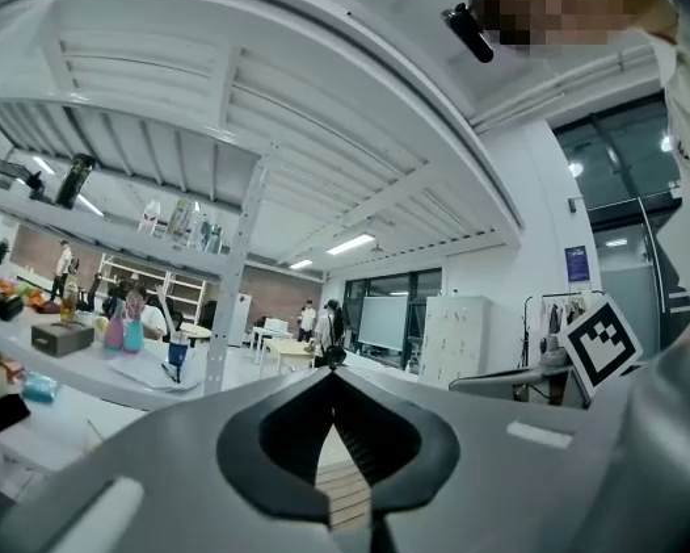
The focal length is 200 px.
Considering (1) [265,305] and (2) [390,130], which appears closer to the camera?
(2) [390,130]

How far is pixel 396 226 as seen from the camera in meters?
3.139

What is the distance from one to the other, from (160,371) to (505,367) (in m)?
3.457

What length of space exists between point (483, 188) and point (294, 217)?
8.930 feet

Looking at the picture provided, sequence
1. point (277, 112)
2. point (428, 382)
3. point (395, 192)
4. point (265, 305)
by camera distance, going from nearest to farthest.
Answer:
point (277, 112), point (395, 192), point (428, 382), point (265, 305)

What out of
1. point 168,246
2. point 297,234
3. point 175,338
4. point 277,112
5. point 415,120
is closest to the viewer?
point 168,246

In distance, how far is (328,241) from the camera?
3970 mm

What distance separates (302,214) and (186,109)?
2151 millimetres

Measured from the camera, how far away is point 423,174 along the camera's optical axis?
1.809 meters

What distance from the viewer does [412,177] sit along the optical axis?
191.7 cm

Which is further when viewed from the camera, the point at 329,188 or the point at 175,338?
the point at 329,188

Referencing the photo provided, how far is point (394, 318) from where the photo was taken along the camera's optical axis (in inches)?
174.41

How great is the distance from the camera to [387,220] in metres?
2.968

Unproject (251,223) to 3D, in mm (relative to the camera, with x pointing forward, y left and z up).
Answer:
(545, 280, 158)

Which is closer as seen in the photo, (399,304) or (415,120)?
(415,120)

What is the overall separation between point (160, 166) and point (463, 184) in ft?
7.211

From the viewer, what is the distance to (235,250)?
0.514m

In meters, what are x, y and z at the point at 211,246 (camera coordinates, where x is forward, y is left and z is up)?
(0.585, 0.450, 0.102)

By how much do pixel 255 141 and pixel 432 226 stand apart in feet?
8.814

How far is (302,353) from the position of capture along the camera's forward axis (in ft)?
8.457

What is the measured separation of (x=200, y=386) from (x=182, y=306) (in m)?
5.286

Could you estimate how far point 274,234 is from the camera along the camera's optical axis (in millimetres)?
4013

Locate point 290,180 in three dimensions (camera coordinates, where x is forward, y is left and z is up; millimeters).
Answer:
(2271, 673, 1204)
